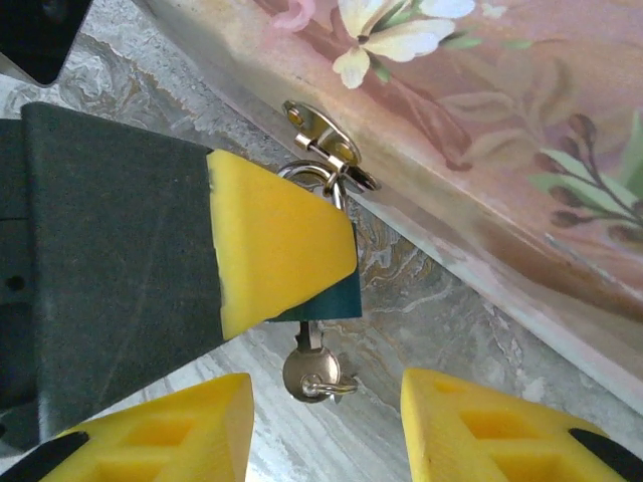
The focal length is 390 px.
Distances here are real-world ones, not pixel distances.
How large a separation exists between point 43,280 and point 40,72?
84mm

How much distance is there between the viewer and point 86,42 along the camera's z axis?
0.239 metres

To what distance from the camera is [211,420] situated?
0.069 meters

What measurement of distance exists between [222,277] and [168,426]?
0.030 m

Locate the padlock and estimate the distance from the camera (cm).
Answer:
(327,303), 9.7 cm

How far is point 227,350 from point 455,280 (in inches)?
3.80

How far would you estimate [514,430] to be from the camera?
69mm

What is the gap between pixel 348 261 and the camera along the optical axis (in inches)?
3.63

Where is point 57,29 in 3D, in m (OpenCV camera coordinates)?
(-0.076, -0.061, 0.112)

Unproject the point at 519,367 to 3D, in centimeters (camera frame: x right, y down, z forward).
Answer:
(6.7, 4.3, 13.3)

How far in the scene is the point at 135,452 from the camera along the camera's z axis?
60 mm

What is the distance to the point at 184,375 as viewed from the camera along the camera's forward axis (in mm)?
167

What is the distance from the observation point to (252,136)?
0.615ft

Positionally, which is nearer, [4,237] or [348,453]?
[4,237]

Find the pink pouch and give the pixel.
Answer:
(482, 121)

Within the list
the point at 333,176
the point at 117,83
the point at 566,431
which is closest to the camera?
the point at 566,431

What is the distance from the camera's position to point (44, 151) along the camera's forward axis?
64 millimetres

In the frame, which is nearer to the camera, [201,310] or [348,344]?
[201,310]

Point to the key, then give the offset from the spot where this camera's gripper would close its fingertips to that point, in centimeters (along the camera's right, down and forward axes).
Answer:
(305,372), offset (-0.6, 0.1, 1.4)

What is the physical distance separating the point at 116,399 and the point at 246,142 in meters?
0.145
